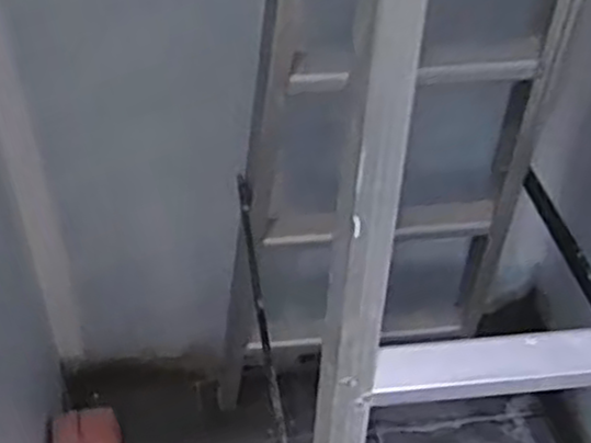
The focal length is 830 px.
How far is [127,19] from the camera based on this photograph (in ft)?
4.638

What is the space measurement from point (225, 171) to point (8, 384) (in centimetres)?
53.8

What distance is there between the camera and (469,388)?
2.289 ft

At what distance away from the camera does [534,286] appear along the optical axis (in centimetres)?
177.9

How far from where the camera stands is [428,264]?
5.163 ft

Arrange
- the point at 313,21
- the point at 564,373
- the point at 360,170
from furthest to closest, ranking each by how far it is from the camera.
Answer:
the point at 313,21 > the point at 564,373 > the point at 360,170

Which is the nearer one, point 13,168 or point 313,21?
point 313,21

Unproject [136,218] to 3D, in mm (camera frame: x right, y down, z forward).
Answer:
(-311, -3, 1607)

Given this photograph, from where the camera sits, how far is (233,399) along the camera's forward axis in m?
1.745

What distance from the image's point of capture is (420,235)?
154.9 cm

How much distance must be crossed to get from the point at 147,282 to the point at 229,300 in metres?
0.176

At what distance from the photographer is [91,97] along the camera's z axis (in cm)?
149.5

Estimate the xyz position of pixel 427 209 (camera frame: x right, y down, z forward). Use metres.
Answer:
(0.231, -0.016, 1.499)

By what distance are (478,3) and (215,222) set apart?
25.87 inches

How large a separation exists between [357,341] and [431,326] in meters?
1.046

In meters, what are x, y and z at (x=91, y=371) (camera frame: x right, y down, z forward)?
(-0.453, 0.332, 1.783)

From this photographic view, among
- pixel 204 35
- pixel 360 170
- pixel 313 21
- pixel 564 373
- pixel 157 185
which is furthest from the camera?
pixel 157 185

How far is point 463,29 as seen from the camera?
1.198 meters

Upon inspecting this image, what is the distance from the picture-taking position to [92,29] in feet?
4.679

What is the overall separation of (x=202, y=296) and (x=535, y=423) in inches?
30.30

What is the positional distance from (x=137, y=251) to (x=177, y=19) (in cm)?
47.2

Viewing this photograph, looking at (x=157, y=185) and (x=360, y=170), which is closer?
(x=360, y=170)

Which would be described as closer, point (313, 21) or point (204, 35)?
point (313, 21)
